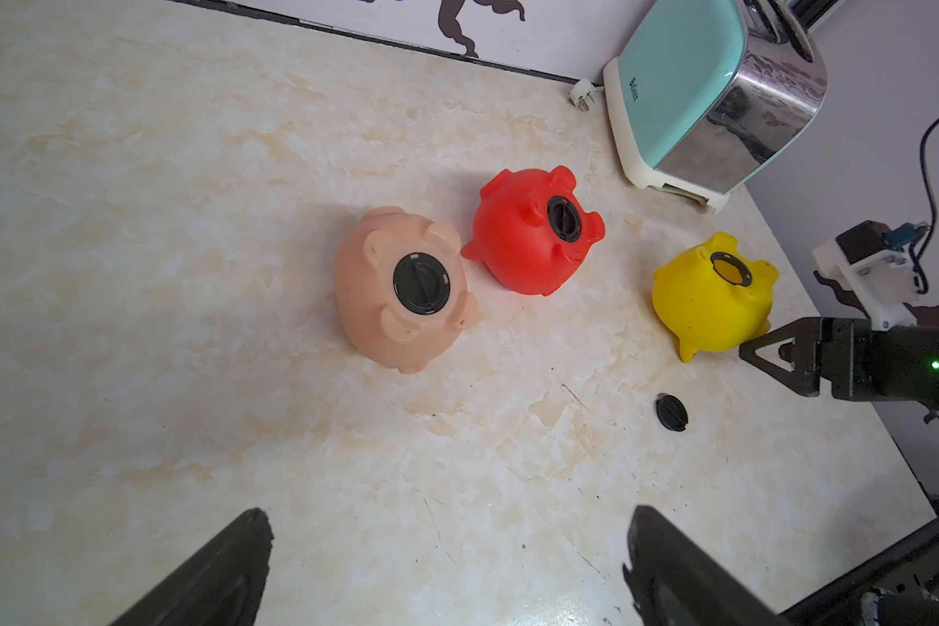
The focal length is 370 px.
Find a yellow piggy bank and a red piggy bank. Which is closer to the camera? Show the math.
Yellow piggy bank: pixel (709, 290), depth: about 39.3 cm
Red piggy bank: pixel (535, 232), depth: about 32.8 cm
Compare the depths: 32.8 < 39.3
Closer to the camera: red piggy bank
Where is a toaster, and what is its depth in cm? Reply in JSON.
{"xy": [717, 75], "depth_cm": 43.8}
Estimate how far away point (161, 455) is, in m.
0.259
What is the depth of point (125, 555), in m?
0.234
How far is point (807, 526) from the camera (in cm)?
41.8
